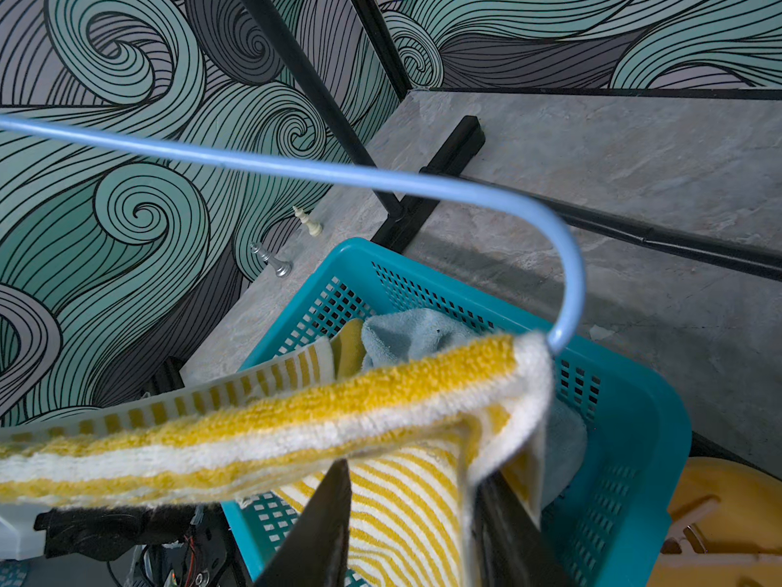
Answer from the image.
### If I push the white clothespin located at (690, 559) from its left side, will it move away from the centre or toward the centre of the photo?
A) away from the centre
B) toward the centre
A

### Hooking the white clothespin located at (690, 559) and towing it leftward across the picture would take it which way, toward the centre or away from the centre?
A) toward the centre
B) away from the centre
A

